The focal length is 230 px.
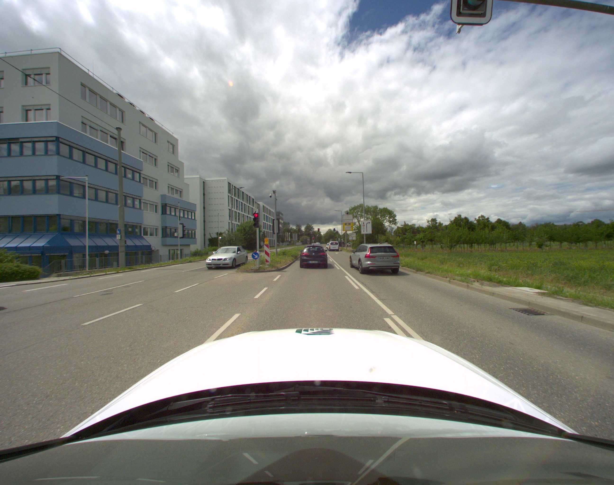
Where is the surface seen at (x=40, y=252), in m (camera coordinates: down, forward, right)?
(0.97, 20.51, -24.21)

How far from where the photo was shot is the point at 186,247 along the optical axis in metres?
43.6

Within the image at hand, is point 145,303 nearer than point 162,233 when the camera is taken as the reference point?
Yes

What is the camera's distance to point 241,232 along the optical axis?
42.4m

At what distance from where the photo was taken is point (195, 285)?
8869mm

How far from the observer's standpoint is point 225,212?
196 ft

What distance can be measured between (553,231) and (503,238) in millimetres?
10973

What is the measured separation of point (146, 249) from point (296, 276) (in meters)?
29.4

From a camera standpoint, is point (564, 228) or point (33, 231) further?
point (564, 228)

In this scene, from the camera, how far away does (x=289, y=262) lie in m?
16.4

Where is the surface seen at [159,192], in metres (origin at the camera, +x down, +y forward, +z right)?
(-7.62, 36.76, -24.24)

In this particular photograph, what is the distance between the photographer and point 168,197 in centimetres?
3745

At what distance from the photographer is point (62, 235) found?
2194 centimetres

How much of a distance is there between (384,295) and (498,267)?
1412cm

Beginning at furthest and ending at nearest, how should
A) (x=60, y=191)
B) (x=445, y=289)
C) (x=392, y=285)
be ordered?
1. (x=60, y=191)
2. (x=392, y=285)
3. (x=445, y=289)

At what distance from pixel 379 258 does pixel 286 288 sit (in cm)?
479

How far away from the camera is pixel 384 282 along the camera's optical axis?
887 centimetres

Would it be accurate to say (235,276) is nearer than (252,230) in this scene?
Yes

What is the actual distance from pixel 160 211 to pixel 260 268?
109 feet

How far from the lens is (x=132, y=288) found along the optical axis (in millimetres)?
8678

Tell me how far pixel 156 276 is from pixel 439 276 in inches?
526

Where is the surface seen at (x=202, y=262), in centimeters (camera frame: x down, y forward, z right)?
(188, 2028, -962)

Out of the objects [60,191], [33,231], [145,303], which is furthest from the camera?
[33,231]
